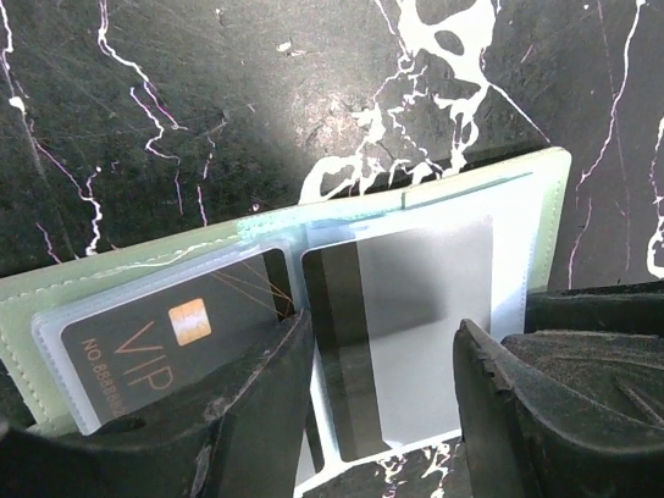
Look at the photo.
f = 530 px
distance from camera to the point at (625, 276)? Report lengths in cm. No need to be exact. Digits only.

20

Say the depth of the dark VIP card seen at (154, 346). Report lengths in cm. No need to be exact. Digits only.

13

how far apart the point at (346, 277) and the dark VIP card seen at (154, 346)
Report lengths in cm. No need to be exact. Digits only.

5

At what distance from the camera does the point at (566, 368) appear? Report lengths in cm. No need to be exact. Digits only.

14

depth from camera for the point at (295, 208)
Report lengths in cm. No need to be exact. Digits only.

14

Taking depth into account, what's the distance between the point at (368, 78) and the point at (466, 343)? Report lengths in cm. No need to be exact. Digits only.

7

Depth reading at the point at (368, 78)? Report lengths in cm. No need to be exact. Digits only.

13

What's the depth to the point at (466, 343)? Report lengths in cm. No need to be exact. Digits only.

12

